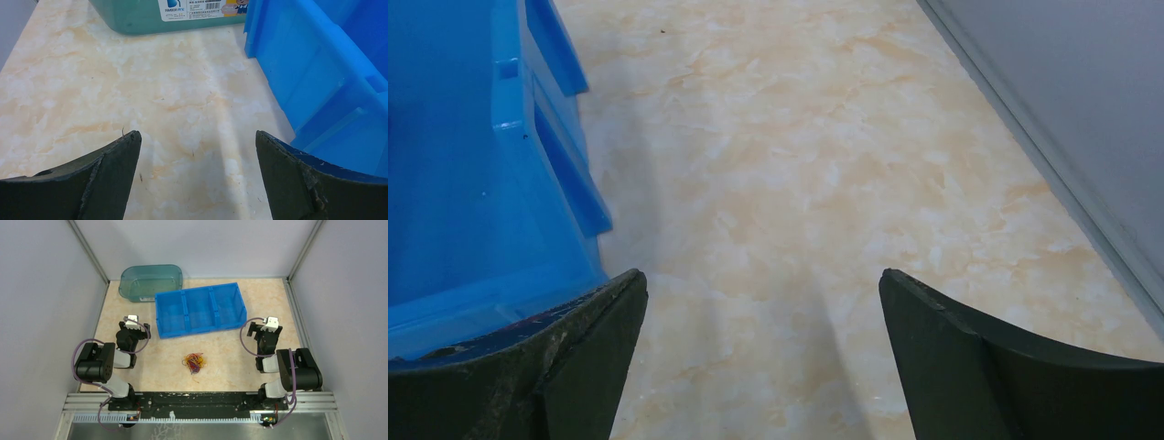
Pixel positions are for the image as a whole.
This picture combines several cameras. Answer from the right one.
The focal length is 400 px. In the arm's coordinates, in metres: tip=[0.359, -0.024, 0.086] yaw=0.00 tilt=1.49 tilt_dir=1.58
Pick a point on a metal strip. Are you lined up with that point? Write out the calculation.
Metal strip: at (1029, 137)
Going straight down, the gripper lands at: (768, 342)
Error right in the picture ≈ 0.194 m
Error up in the picture ≈ 0.153 m
Picture right, in the arm's axes = (cos(yaw), sin(yaw)) = (cos(0.00), sin(0.00)) = (1.000, 0.000)
Picture up, in the arm's axes = (-sin(yaw), cos(yaw)) = (0.000, 1.000)
Move = error right × picture right + error up × picture up = 0.194 × (1.000, 0.000) + 0.153 × (0.000, 1.000) = (0.194, 0.153) m
Goal = tip + move = (0.359, -0.024) + (0.194, 0.153) = (0.553, 0.129) m
Length of the move = √(0.194² + 0.153²) = 0.247 m
Lined up (within 0.02 m)? 0.247 ≥ 0.02, so no
